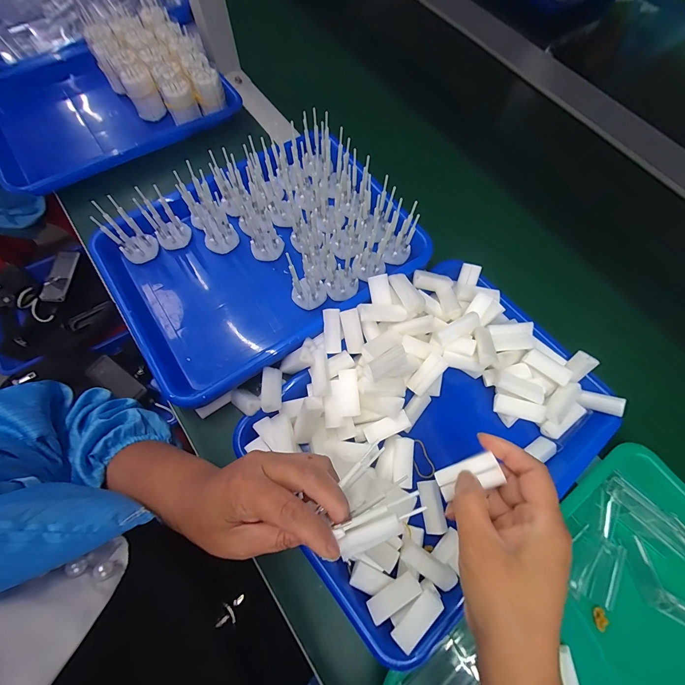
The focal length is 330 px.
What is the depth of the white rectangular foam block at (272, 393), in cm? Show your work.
Edge pixels: (271, 367), (269, 413)
Actual span ~ 4.6 cm
Span in pixels = sqrt((271 - 269)**2 + (413 - 367)**2) = 46 px
Distance = focal length * actual span / span in pixels = 330 * 4.6 / 46 = 33.0 cm
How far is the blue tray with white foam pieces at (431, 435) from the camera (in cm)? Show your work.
Edge pixels: (544, 330), (311, 566)
Actual span ~ 33.1 cm
Span in pixels = sqrt((544 - 311)**2 + (566 - 330)**2) = 332 px
Distance = focal length * actual span / span in pixels = 330 * 33.1 / 332 = 32.9 cm
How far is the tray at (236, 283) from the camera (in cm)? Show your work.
Edge pixels: (140, 353), (415, 209)
Actual span ~ 34.8 cm
Span in pixels = sqrt((415 - 140)**2 + (353 - 209)**2) = 310 px
Distance = focal length * actual span / span in pixels = 330 * 34.8 / 310 = 37.0 cm
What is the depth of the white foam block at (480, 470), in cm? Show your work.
Edge pixels: (439, 488), (500, 465)
Actual span ~ 4.7 cm
Span in pixels = sqrt((500 - 439)**2 + (488 - 465)**2) = 65 px
Distance = focal length * actual span / span in pixels = 330 * 4.7 / 65 = 23.9 cm
